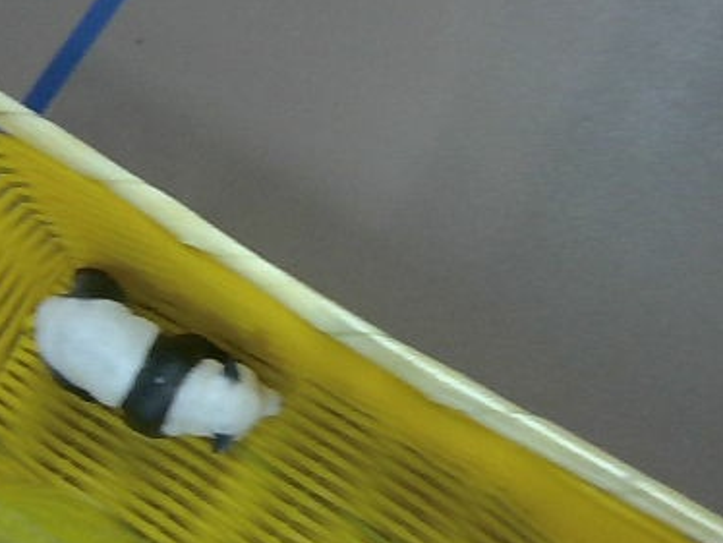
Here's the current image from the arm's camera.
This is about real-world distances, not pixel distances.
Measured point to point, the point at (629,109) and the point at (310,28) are 12.6 cm apart.
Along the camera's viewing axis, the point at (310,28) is 34.5 cm out.
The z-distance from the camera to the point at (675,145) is 32.2 cm.
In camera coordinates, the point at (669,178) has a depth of 32.0 cm.
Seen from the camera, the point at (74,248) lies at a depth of 30.6 cm.
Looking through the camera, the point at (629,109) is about 32.6 cm away.
